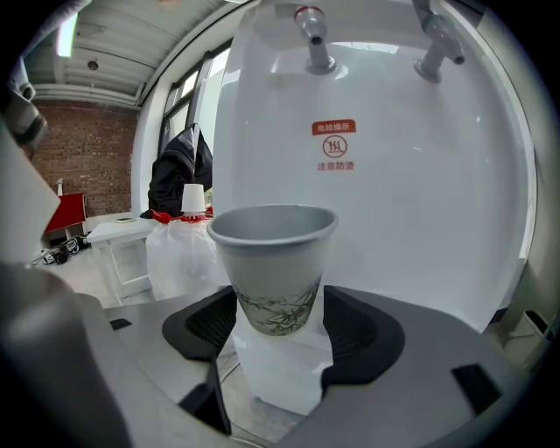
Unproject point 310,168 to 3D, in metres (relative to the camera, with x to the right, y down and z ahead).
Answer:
(0.024, -0.042, 0.100)

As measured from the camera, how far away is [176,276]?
24.1 centimetres

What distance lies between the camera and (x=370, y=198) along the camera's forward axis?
0.276 ft

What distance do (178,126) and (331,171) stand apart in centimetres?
225.9

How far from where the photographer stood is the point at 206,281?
0.845ft

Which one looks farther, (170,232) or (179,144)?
(179,144)

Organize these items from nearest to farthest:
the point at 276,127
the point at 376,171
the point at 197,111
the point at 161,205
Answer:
the point at 376,171
the point at 276,127
the point at 161,205
the point at 197,111

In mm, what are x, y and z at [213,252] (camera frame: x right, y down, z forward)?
(-155, 74, 284)

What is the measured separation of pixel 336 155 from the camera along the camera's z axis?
9.0 centimetres

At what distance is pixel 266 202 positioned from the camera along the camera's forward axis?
11.9 centimetres

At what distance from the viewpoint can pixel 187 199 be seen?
0.31m

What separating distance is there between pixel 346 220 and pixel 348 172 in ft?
0.12

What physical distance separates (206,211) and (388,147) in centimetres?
41.2

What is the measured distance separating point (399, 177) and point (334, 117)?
0.07 metres

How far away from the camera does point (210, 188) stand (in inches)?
25.63

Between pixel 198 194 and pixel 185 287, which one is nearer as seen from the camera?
pixel 185 287

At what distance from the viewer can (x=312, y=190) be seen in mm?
102

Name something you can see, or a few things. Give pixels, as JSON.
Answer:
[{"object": "white water dispenser", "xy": [376, 176]}, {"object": "grey paper cup", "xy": [273, 263]}]
